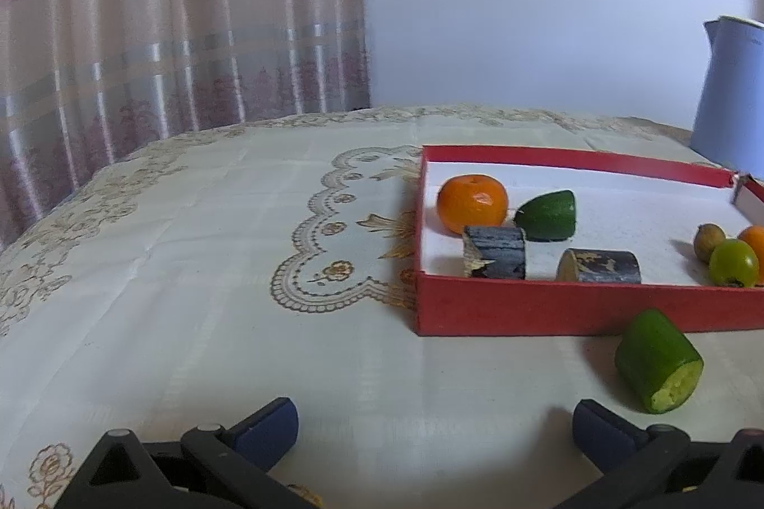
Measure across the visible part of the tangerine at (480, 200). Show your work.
Actual span ~ 4.5 cm
Opposite edges: (436, 211), (507, 194)
Apparent span = sqrt((507 - 436)**2 + (211 - 194)**2) = 73 px
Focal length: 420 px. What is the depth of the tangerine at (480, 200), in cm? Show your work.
Distance = focal length * actual span / apparent span = 420 * 4.5 / 73 = 25.9 cm
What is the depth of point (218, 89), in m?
0.752
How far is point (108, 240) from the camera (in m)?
0.271
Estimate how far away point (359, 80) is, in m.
1.170
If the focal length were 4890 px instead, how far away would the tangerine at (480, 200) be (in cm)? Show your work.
Distance = focal length * actual span / apparent span = 4890 * 4.5 / 73 = 301.4 cm
